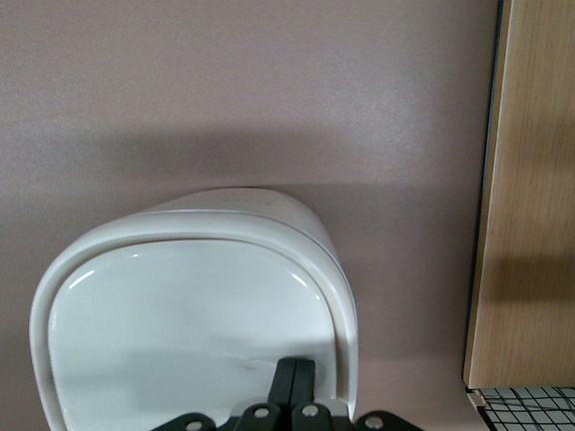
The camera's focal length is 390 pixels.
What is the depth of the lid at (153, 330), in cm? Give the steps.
Physical size ≈ 12.7 cm
Opposite edges: (33, 353), (350, 294)
Size in pixels = √((350 − 33)² + (353 − 294)²) = 322 px
Depth = focal length × physical size / size in pixels = 390 × 12.7 / 322 = 15.4 cm
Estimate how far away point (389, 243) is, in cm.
29.1
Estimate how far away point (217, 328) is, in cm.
14.9
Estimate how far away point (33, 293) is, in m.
0.290
